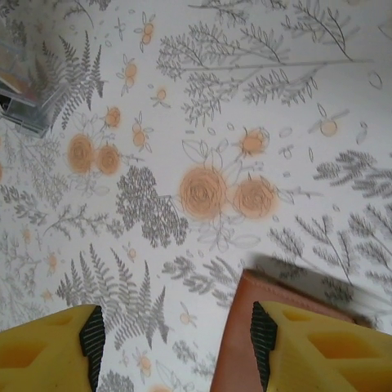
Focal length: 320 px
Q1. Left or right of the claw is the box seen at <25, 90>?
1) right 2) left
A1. 2)

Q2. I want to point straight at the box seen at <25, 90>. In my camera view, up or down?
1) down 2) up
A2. 2)

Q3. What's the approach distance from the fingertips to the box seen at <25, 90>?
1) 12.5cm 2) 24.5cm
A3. 2)

